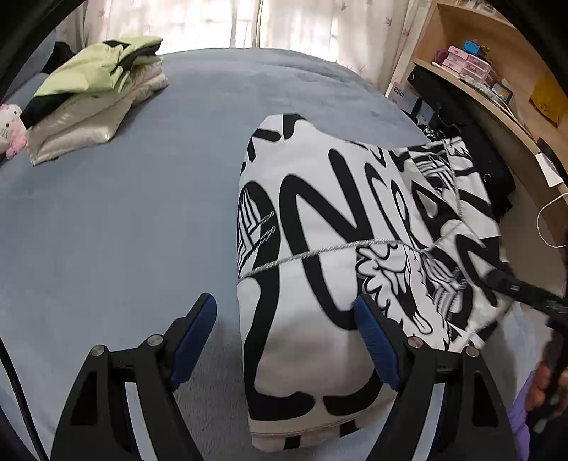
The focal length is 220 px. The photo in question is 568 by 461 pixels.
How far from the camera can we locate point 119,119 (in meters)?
0.282

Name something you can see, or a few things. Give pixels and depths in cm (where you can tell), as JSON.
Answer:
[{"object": "black-and-white printed garment", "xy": [320, 231], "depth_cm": 13.4}, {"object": "pink plush toy", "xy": [11, 128]}, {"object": "blue bed", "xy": [124, 213], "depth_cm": 22.9}]

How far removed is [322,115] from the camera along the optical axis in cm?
45.3

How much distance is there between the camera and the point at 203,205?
250 mm

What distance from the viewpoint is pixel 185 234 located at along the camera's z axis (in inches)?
8.94

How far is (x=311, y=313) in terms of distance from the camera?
0.111 m

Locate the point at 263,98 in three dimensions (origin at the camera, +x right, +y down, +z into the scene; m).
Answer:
(-0.047, -0.343, 0.445)

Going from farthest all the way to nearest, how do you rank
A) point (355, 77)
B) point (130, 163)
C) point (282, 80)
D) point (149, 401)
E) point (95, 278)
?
point (355, 77)
point (282, 80)
point (130, 163)
point (95, 278)
point (149, 401)

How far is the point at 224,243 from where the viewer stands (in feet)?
0.744

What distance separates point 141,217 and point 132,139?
19.1cm

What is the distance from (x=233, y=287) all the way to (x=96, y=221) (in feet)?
0.705

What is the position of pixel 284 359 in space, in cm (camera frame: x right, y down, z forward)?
(0.1, 6.3, 10.6)

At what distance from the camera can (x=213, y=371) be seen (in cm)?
15.9

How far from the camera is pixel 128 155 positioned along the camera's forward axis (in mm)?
275

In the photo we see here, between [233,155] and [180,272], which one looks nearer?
[180,272]

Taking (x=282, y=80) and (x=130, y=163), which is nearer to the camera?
(x=130, y=163)

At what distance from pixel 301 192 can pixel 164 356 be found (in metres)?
0.126
